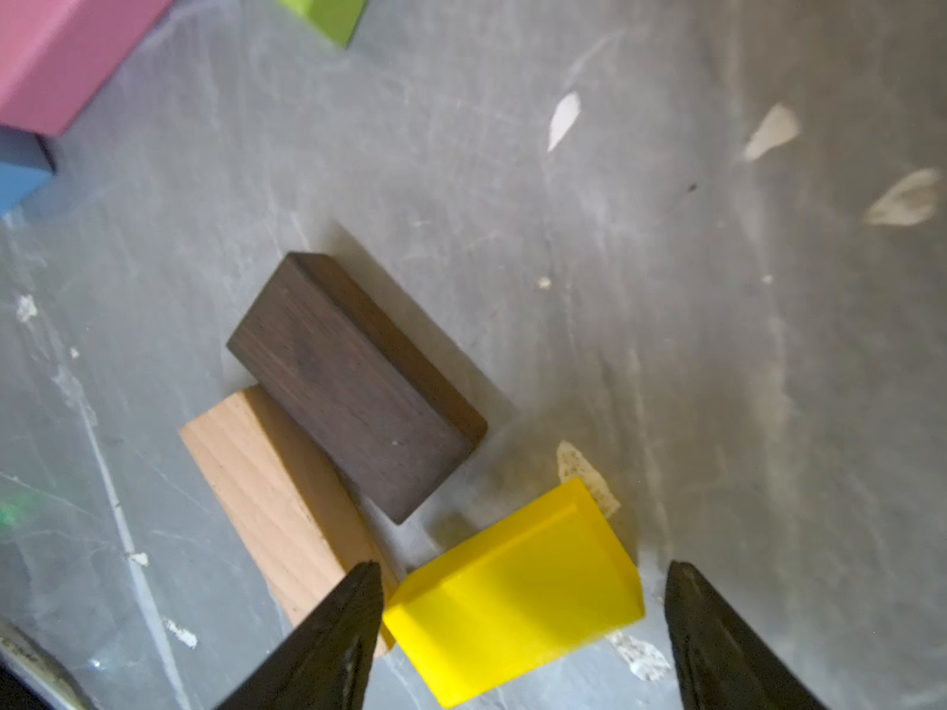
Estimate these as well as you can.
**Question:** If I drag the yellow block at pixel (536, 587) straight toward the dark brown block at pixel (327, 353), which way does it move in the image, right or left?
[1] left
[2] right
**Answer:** [1] left

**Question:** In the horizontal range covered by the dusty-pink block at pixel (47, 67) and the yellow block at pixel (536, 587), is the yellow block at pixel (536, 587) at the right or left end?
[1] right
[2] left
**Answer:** [1] right

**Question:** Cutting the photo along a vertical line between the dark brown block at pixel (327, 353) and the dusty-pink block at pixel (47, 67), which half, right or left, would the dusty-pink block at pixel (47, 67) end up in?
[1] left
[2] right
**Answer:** [1] left

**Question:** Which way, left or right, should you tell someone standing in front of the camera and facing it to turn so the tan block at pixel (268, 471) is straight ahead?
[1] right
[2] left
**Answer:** [1] right

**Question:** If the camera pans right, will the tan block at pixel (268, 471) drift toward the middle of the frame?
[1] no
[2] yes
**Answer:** [1] no

